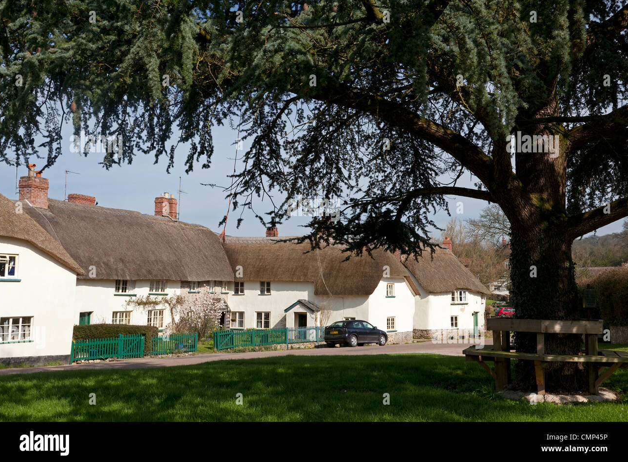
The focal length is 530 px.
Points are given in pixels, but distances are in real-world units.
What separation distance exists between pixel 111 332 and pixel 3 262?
6.21 m

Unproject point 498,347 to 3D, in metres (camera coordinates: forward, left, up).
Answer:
(8.90, -3.10, -1.96)

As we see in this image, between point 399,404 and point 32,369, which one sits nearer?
point 399,404

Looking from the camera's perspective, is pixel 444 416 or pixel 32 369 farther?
pixel 32 369

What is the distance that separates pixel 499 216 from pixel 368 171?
3781cm

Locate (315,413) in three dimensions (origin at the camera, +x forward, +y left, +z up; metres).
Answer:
(6.98, -0.02, -2.40)

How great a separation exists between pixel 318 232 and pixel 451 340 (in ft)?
114

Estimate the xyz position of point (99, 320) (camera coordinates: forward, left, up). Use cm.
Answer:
(3086, 1249, -519)

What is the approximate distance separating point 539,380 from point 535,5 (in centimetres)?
536

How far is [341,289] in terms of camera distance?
3875cm

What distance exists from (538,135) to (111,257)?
93.3 ft

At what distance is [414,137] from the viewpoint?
11808 millimetres

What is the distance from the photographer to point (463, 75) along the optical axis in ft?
19.9

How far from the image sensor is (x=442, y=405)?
743 cm

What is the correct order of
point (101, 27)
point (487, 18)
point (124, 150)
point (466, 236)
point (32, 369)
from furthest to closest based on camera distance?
point (466, 236)
point (32, 369)
point (124, 150)
point (101, 27)
point (487, 18)

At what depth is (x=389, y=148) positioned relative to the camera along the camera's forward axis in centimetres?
1203

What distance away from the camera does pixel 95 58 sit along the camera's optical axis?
7.20 metres

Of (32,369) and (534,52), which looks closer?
(534,52)

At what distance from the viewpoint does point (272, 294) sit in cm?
4146

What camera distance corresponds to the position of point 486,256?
202 ft

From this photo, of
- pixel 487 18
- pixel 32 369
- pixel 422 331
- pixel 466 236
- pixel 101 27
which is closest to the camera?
pixel 487 18

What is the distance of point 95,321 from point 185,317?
21.2 feet

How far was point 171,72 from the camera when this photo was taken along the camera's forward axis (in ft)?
22.7
